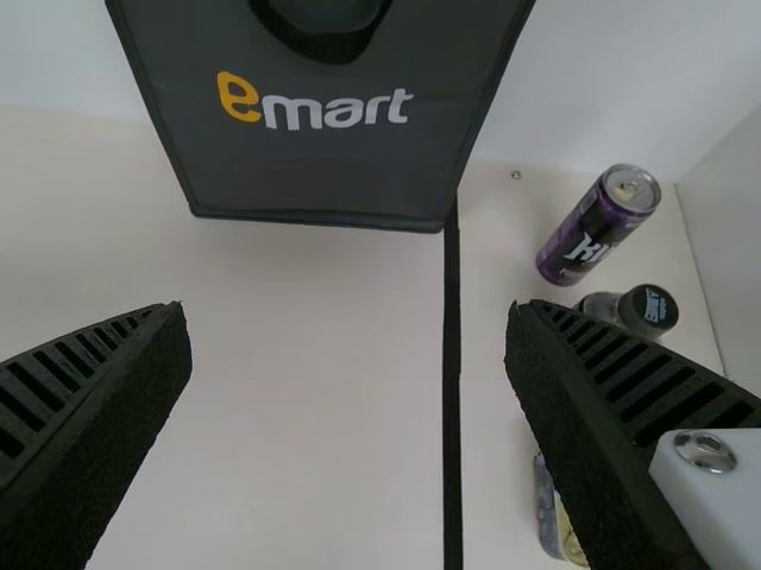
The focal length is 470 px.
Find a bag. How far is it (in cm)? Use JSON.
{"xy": [304, 112], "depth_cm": 35.5}
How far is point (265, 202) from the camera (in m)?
0.501
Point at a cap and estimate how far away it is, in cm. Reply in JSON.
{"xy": [648, 311], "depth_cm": 34.9}
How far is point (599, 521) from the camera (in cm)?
6.8
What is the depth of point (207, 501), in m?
0.407
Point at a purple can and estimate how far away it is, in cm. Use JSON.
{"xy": [622, 198], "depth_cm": 41.5}
